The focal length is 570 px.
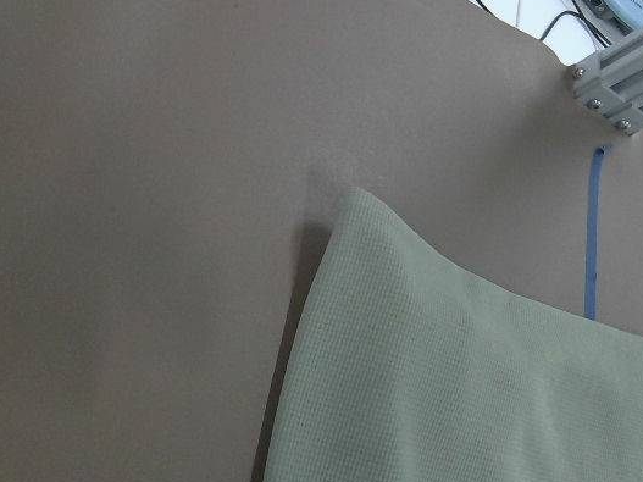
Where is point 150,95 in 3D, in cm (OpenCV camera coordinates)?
(-7.9, -6.7, 26.1)

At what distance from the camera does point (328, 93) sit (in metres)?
0.31

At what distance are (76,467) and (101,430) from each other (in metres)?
0.01

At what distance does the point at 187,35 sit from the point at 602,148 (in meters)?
0.31

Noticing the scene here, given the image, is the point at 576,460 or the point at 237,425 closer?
the point at 237,425

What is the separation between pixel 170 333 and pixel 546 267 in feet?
0.79

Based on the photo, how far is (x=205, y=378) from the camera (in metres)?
0.24

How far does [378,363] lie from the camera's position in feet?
0.91

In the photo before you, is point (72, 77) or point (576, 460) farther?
point (576, 460)

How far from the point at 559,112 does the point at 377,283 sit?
8.69 inches

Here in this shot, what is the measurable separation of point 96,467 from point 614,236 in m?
0.36

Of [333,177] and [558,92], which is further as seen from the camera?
[558,92]

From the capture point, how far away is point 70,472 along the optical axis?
0.664ft

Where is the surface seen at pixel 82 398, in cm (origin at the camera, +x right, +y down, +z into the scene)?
(-9.0, 5.9, 21.1)

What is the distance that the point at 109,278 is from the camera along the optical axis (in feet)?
0.75

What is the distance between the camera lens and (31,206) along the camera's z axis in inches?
8.74

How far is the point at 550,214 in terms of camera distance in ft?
1.24

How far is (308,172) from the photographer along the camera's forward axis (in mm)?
292

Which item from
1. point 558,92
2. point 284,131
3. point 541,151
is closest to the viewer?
point 284,131

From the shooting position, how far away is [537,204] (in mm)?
373

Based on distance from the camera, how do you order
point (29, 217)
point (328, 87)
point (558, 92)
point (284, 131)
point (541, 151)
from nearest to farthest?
point (29, 217), point (284, 131), point (328, 87), point (541, 151), point (558, 92)

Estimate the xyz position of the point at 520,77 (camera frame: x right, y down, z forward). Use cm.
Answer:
(14.0, -11.6, 40.4)

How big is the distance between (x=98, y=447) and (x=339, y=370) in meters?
0.11
